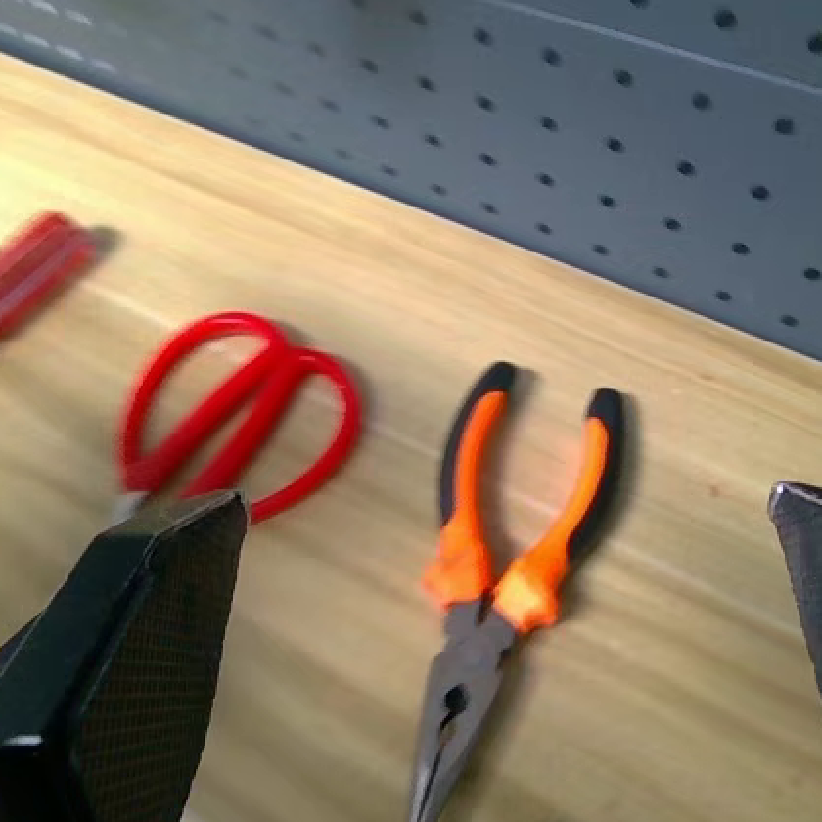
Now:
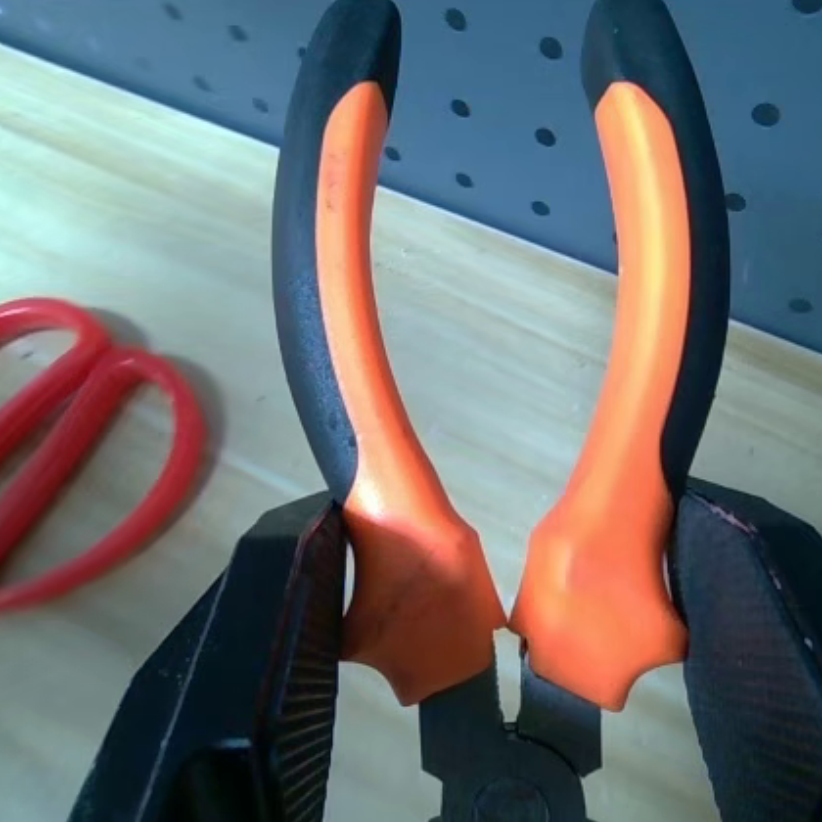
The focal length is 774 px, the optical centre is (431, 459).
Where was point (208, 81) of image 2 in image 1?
[348, 152]
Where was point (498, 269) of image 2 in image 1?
[567, 293]
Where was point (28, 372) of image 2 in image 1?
[226, 366]
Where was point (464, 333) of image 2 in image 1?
[543, 340]
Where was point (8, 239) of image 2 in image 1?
[200, 269]
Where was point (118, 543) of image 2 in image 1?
[303, 483]
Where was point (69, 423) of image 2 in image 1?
[262, 401]
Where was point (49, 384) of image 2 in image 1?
[246, 374]
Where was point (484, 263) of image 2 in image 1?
[557, 289]
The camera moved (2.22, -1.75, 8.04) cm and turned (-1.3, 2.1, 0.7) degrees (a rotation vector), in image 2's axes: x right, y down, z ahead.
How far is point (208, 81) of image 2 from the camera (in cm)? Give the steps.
In image 1: (348, 152)
Lens distortion: small
With the camera's turn undone = (348, 152) rotated by (1.3, -2.1, -0.7) degrees = (314, 131)
Shift in x = 314 - 208 = 106 px
Pixels from centre = 314 - 431 = -117 px
Depth = (focal length * move right - pixels from centre * move ahead) / shift = (774 * 2.22 - (-117) * 8.04) / 106 = (1718.28 - (-940.68)) / 106 = 2658.96 / 106 = 25.1 cm
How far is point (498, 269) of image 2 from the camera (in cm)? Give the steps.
In image 1: (567, 293)
Lens distortion: small
With the camera's turn undone = (567, 293) rotated by (1.3, -2.1, -0.7) degrees = (536, 274)
Shift in x = 536 - 498 = 38 px
Pixels from centre = 536 - 431 = 105 px
Depth = (focal length * move right - pixels from centre * move ahead) / shift = (774 * 2.22 - 105 * 8.04) / 38 = (1718.28 - 844.2) / 38 = 874.08 / 38 = 23.0 cm
